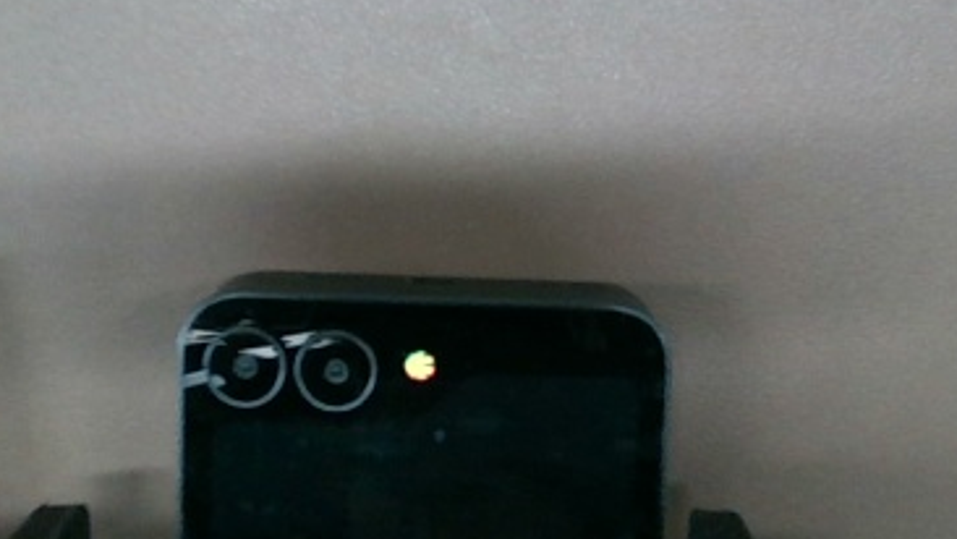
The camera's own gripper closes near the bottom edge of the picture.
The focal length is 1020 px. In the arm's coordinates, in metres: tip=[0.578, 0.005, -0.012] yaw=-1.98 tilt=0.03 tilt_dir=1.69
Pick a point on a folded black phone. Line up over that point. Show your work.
Folded black phone: at (424, 519)
Going straight down, the gripper lands at: (391, 533)
Offset right in the picture: about 0.007 m
Offset up in the picture: about 0.012 m
Picture right, in the arm's axes = (cos(yaw), sin(yaw)) = (cos(-1.98), sin(-1.98)) = (-0.398, -0.917)
Picture up, in the arm's axes = (-sin(yaw), cos(yaw)) = (0.917, -0.398)
Move = offset right * picture right + offset up * picture up = 0.007 * (-0.398, -0.917) + 0.012 * (0.917, -0.398) = (0.008, -0.011) m
New position = tip + move = (0.578, 0.005) + (0.008, -0.011) = (0.586, -0.006) m
Length of the move = sqrt(0.008^2 + (-0.011)^2) = 0.014 m
Lined up to begin with (within 0.02 m)? 0.014 < 0.02, so yes
